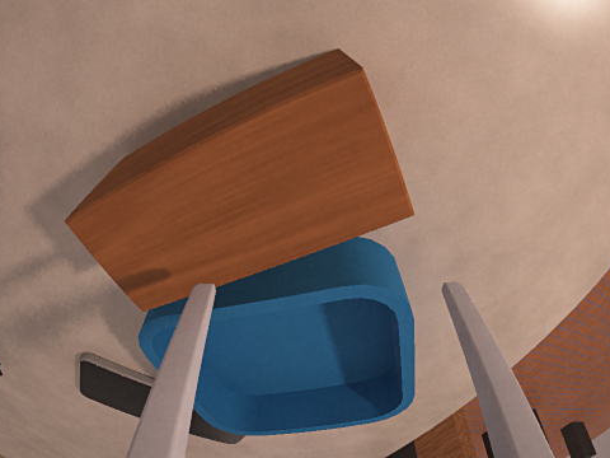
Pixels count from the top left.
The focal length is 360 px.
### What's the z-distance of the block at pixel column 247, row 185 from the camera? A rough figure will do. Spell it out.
Nine centimetres.

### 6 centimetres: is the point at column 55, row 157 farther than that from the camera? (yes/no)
Yes.

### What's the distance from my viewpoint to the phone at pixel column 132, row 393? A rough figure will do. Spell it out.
Twenty-four centimetres.

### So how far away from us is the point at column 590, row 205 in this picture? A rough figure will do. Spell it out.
Sixteen centimetres.

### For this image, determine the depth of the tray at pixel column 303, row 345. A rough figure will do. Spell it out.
Twenty-one centimetres.

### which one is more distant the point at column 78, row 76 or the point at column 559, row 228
The point at column 559, row 228.

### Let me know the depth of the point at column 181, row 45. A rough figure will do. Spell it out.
Twelve centimetres.

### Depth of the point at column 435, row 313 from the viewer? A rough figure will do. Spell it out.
Twenty centimetres.

